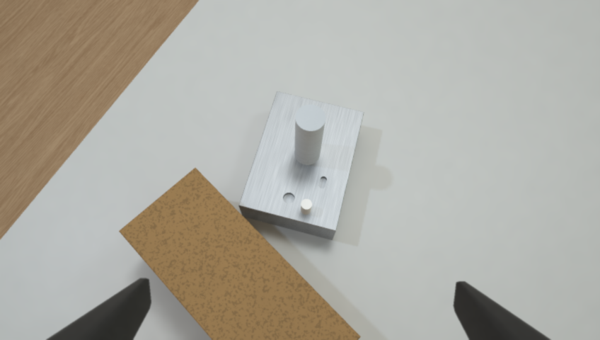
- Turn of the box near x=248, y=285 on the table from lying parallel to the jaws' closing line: 44°
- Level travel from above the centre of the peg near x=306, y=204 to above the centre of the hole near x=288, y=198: 1.9 centimetres
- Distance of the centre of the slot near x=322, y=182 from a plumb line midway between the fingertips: 13.0 centimetres
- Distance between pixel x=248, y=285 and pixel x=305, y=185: 11.3 centimetres
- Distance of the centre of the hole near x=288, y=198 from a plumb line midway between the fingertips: 11.2 centimetres
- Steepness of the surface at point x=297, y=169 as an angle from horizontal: 0°
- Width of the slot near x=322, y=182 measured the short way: 0.6 centimetres
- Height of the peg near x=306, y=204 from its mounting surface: 1.6 centimetres
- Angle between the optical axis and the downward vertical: 22°
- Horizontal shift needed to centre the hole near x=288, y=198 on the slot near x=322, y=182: 3.5 centimetres
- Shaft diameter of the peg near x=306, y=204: 1.0 centimetres
